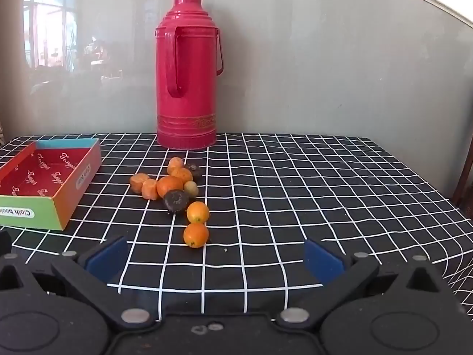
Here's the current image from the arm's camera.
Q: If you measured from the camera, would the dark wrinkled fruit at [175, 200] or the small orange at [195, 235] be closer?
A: Closer: the small orange
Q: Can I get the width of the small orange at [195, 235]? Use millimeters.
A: It's about 31 mm across.
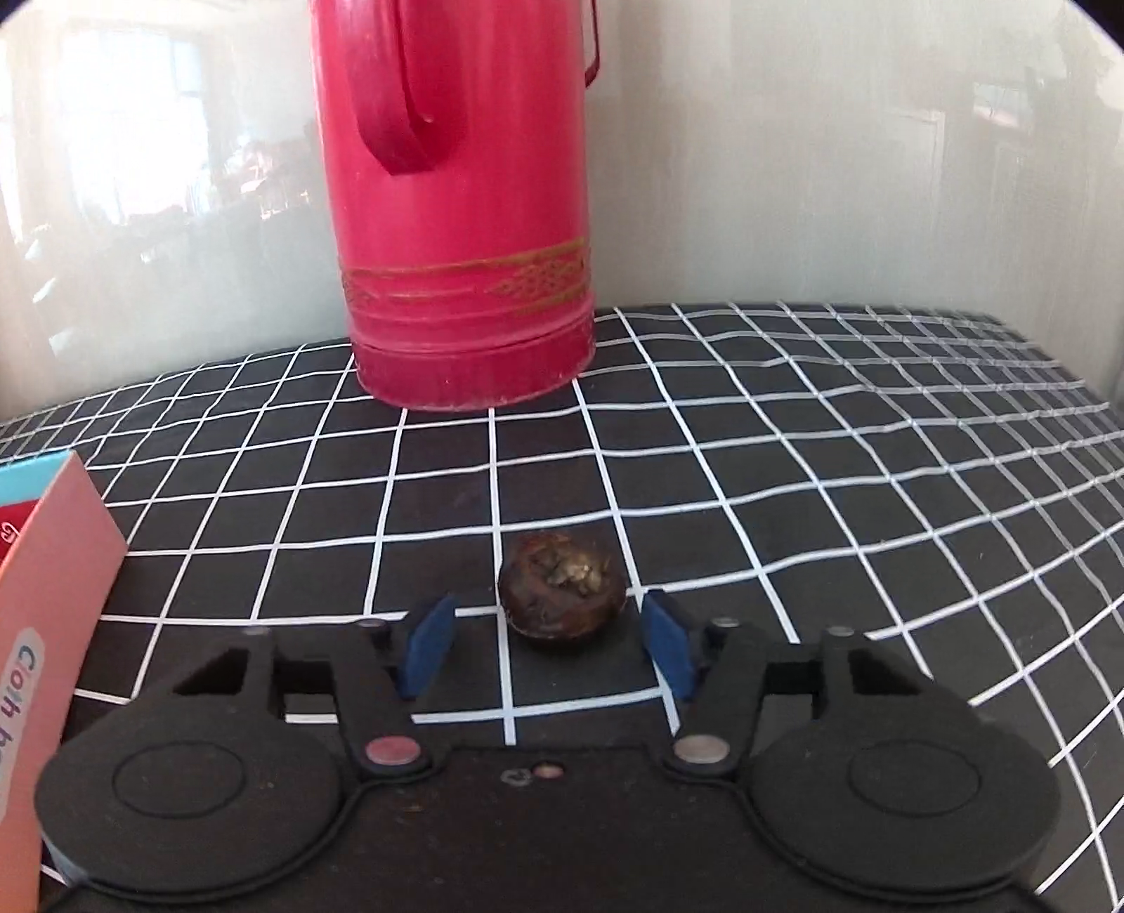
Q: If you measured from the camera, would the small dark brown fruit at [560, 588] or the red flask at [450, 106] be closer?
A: Closer: the small dark brown fruit
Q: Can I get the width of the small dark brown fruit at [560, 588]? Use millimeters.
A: It's about 37 mm across.
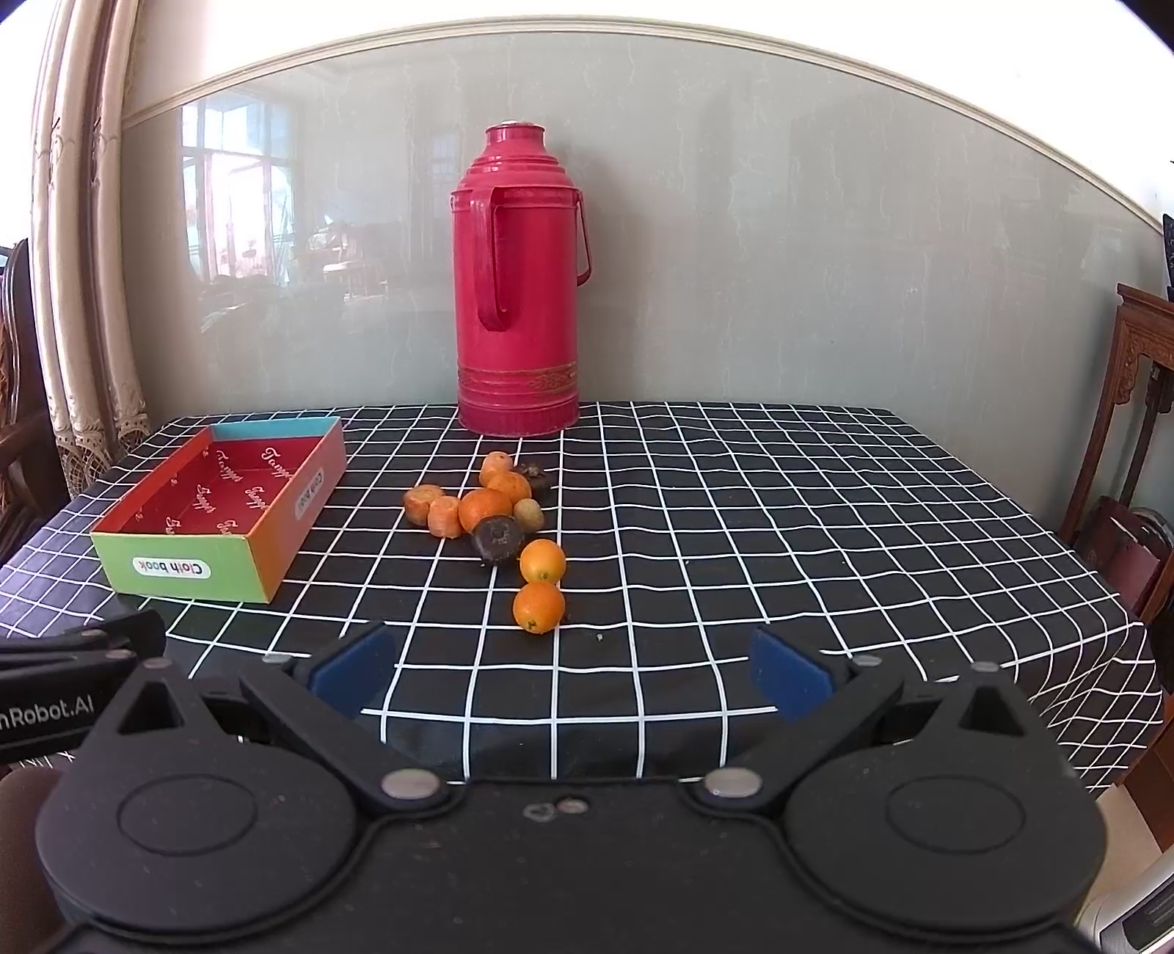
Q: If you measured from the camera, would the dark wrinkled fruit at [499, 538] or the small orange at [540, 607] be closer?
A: Closer: the small orange
